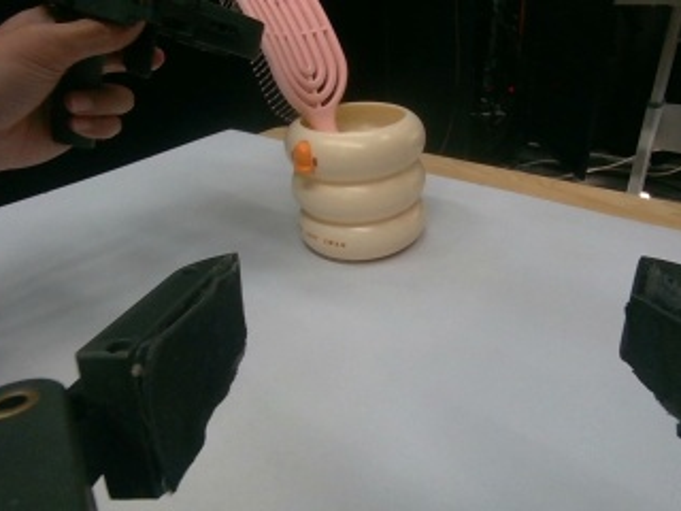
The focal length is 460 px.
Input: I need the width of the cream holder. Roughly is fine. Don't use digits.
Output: Nine centimetres.
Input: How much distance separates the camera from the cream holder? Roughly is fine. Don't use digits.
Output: Thirty centimetres.
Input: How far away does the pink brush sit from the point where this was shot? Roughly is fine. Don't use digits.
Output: Thirty-two centimetres.
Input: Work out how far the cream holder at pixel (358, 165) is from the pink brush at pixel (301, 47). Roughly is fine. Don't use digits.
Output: Ten centimetres.
